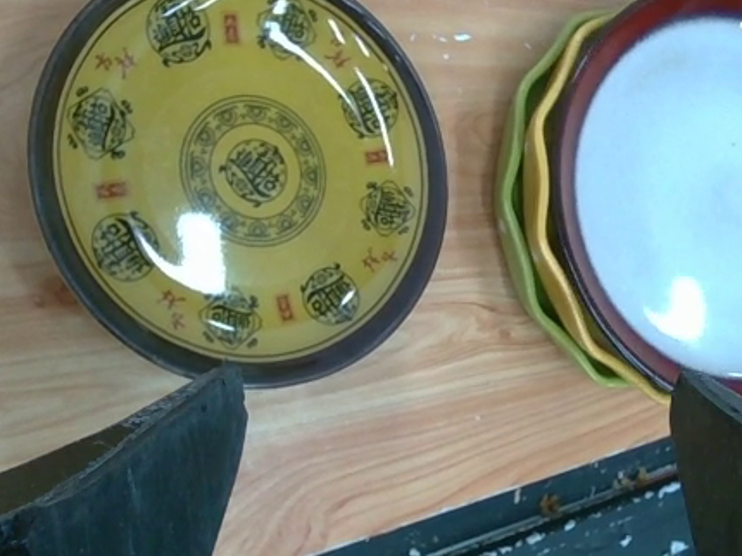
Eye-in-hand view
**Question:** How much left-right adjustment before the fingers are lined up with the black yellow-patterned plate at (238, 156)?
Options: 8.0 centimetres to the left | 8.0 centimetres to the right
**Answer:** 8.0 centimetres to the left

**Question:** remaining fingertip advance to the black yellow-patterned plate?
Options: 22.8 centimetres | 12.7 centimetres
**Answer:** 12.7 centimetres

